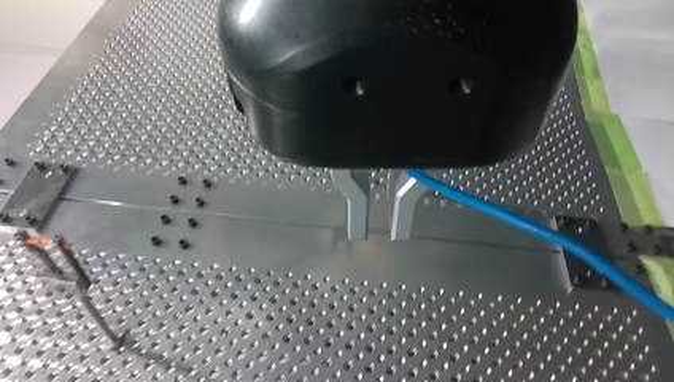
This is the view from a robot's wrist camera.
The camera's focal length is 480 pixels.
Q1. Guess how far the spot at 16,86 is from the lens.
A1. Roughly 1.711 meters

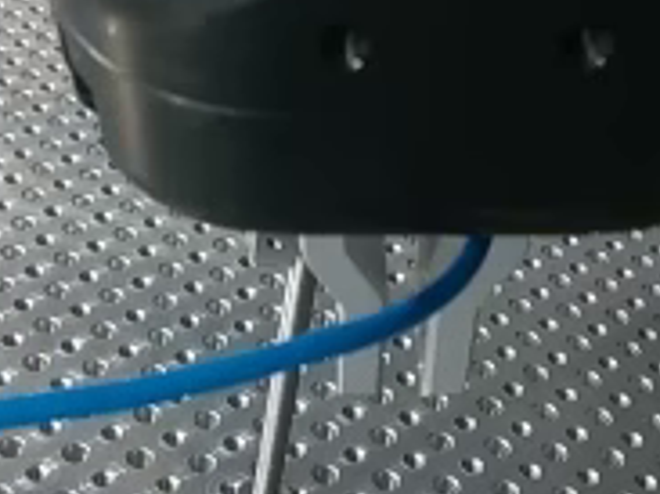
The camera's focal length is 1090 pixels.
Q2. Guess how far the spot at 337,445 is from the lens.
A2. Roughly 0.362 meters

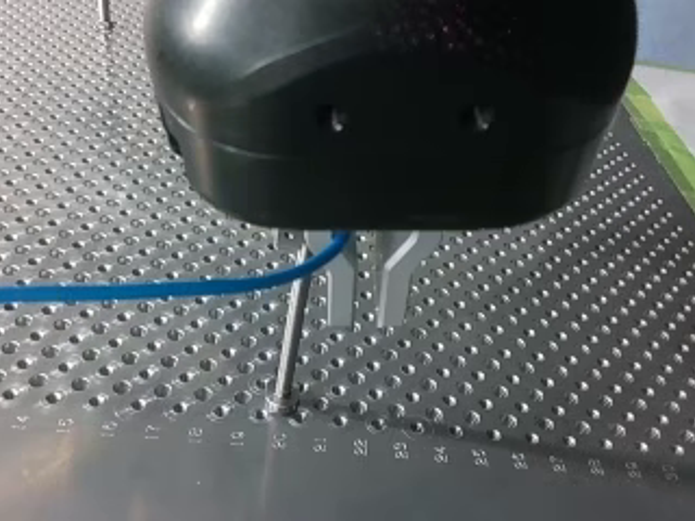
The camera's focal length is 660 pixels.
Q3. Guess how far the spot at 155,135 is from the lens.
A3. Roughly 0.523 meters

